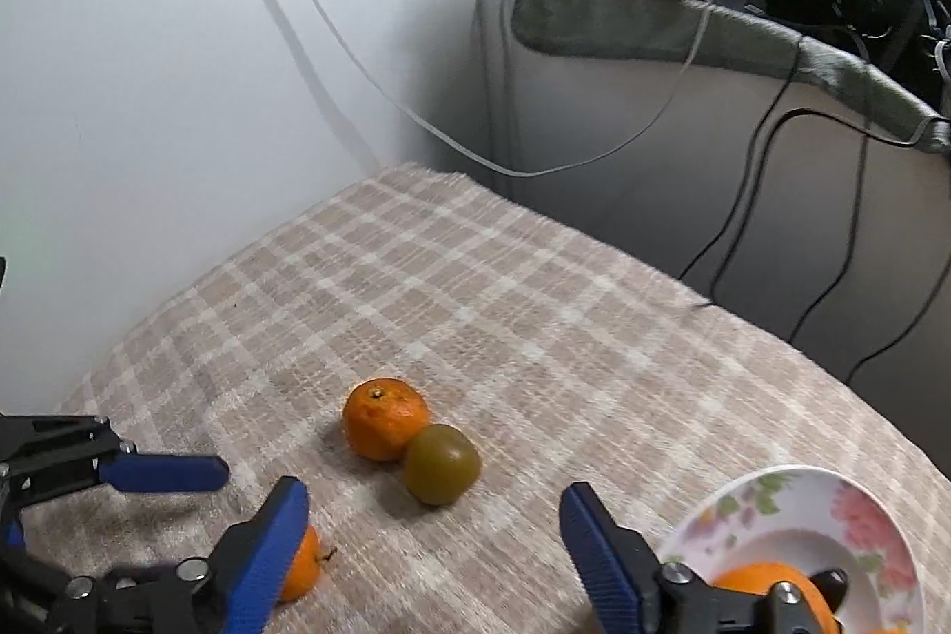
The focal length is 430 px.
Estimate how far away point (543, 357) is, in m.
0.22
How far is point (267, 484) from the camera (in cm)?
19.4
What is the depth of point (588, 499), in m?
0.10
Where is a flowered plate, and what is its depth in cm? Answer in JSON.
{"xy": [730, 530], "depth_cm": 12.7}
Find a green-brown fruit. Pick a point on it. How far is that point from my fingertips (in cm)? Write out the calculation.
Where the fingertips would meet: at (433, 493), depth ≈ 12.9 cm
Green-brown fruit: at (440, 462), depth ≈ 16.7 cm
Forward = object depth - fingertip depth = 16.7 - 12.9 = 3.8 cm
Right of the fingertips ≈ 0.3 cm
Down from the fingertips ≈ -0.2 cm
Straight-line distance = √(forward² + right² + down²) = √(3.8² + 0.3² + (-0.2)²) = 3.8 cm
